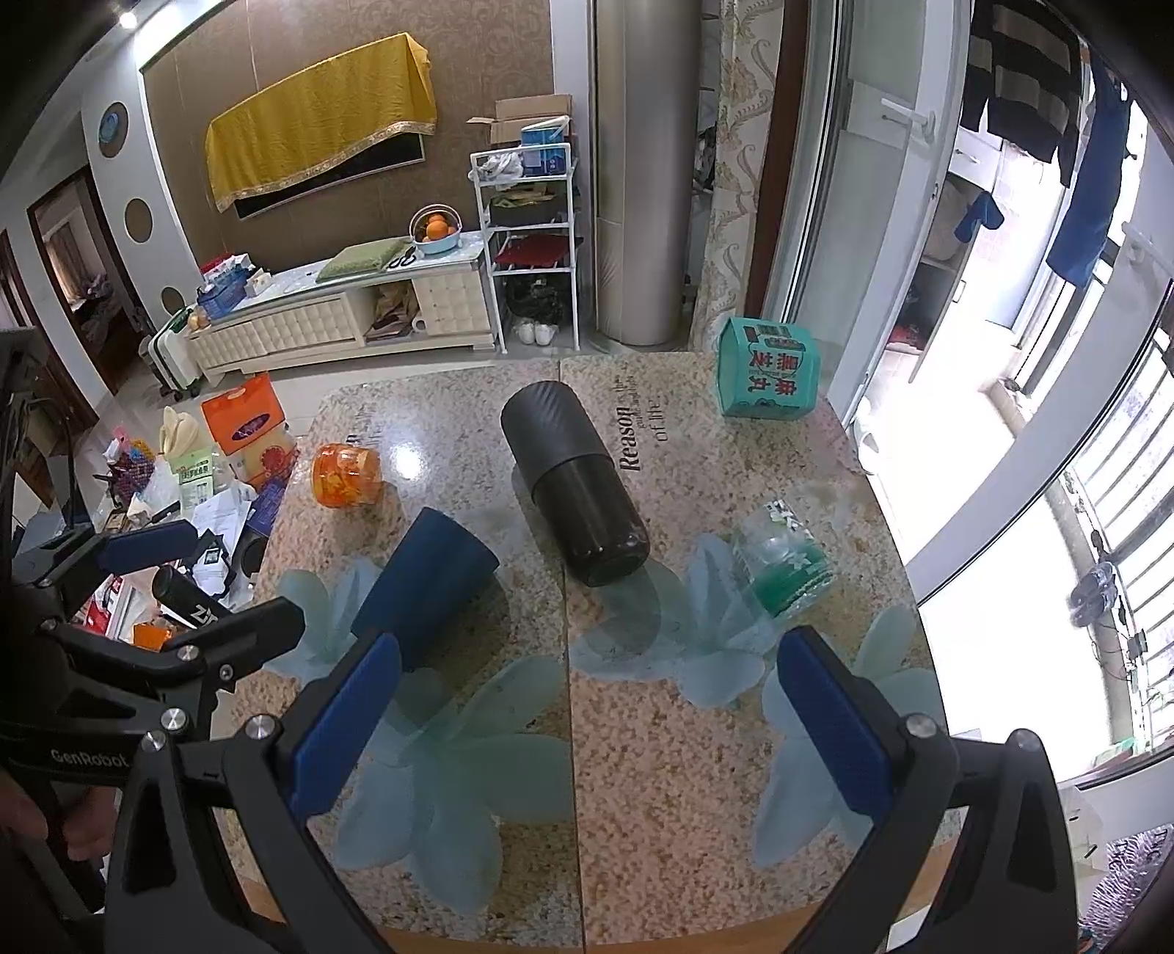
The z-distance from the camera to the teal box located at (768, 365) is 15.6 in.
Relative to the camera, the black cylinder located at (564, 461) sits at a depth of 13.6 in.
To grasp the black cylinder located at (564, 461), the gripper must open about 2.7 in.
